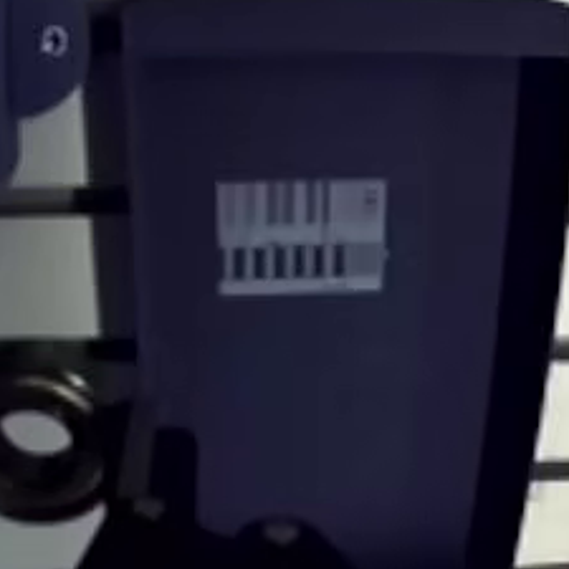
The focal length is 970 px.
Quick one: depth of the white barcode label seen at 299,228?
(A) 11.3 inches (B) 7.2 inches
A
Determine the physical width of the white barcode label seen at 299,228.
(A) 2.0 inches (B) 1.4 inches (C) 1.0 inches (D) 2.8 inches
B
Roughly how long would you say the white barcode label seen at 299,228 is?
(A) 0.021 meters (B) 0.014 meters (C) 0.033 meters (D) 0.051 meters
D
